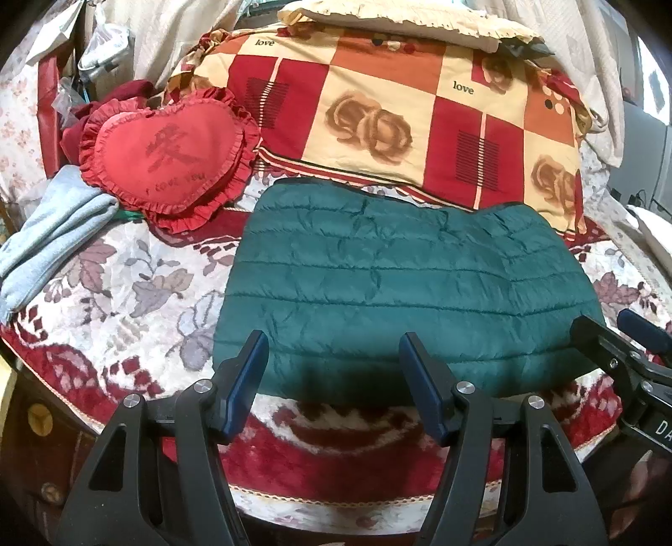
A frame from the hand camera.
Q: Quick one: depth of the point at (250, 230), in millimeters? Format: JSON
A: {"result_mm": 286}
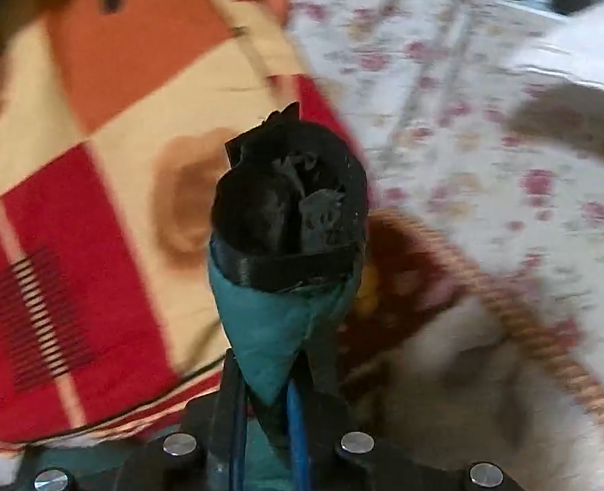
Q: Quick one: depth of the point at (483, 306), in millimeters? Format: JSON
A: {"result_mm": 228}
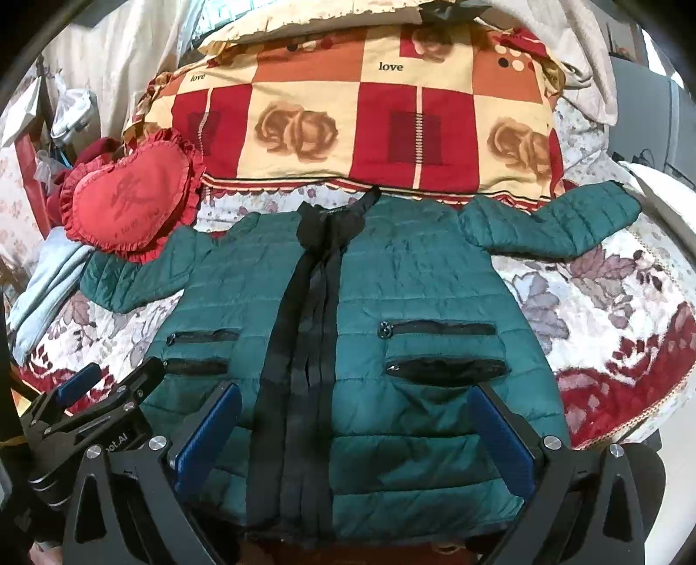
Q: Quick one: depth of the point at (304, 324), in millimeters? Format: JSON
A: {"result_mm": 273}
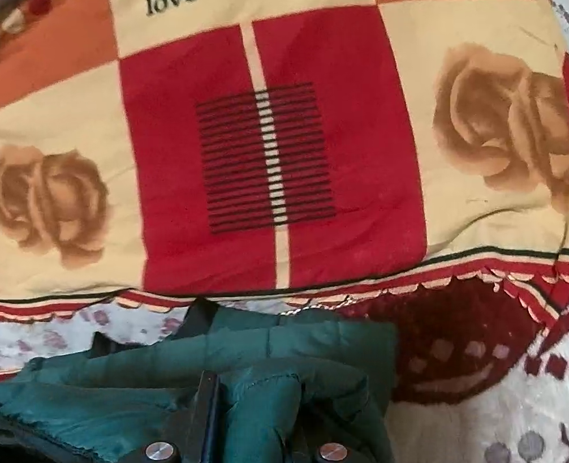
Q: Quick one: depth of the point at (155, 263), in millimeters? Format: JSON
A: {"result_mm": 336}
